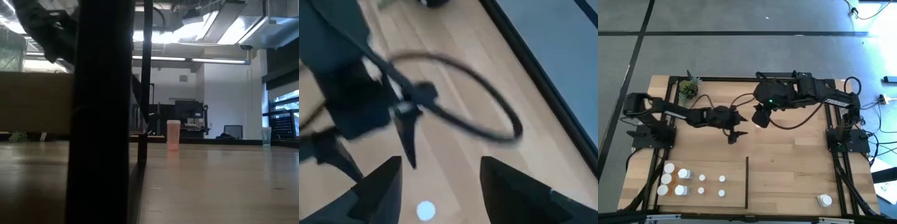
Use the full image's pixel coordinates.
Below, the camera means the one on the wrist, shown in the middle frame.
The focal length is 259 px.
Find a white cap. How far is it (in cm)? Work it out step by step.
Pixel: (427, 211)
Endpoints: (425, 200), (425, 221)
Apparent size = 221 - 200 = 21 px
Actual size ≈ 3.3 cm
Depth = focal length × actual size / apparent size = 259 × 3.3 / 21 = 40.7 cm
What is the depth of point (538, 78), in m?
0.498
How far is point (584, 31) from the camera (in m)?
1.654
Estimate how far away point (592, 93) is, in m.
1.515
